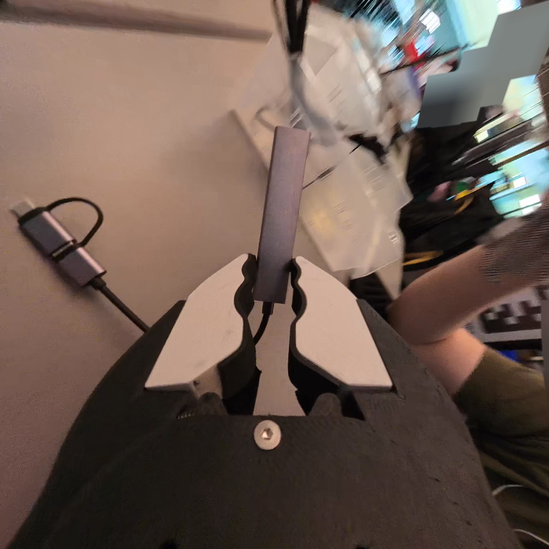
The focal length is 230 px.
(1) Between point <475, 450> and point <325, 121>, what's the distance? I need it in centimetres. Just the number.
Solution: 27.9
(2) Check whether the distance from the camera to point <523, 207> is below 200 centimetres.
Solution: no
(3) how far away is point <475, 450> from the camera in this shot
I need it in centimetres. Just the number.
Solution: 5.1
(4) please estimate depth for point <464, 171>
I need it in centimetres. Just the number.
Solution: 159.4
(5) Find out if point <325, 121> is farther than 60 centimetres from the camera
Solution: no
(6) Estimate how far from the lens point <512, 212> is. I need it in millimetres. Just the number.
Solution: 4116
